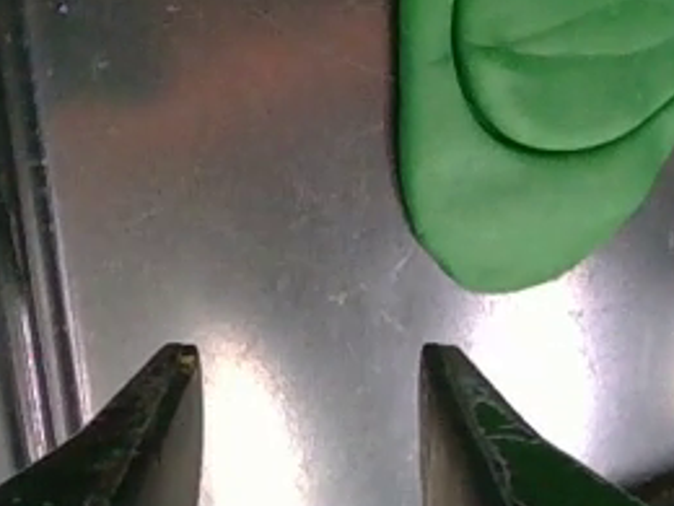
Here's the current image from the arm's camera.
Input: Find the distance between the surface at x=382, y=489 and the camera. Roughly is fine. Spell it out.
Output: Twenty-five centimetres
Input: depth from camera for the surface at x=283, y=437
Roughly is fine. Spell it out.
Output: Twenty-two centimetres
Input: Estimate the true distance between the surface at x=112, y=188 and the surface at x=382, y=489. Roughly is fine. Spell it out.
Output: Ten centimetres
